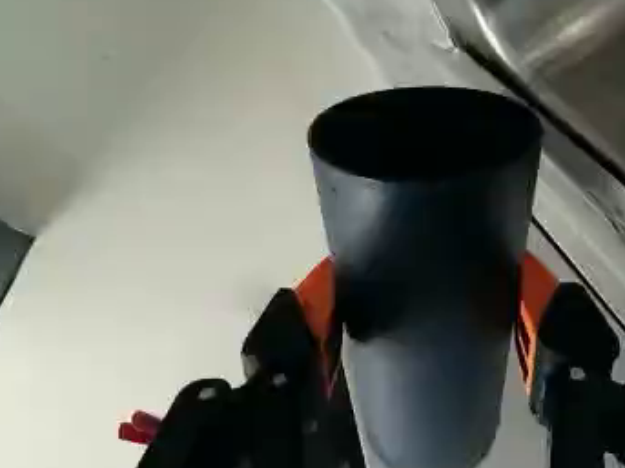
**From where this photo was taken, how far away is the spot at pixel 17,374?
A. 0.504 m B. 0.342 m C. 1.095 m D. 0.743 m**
D

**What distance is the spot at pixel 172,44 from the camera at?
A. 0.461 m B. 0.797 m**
A

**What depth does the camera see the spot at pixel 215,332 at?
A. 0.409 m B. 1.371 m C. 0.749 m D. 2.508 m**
C

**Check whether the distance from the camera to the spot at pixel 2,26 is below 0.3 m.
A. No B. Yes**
A

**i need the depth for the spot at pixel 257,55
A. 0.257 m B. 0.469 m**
B

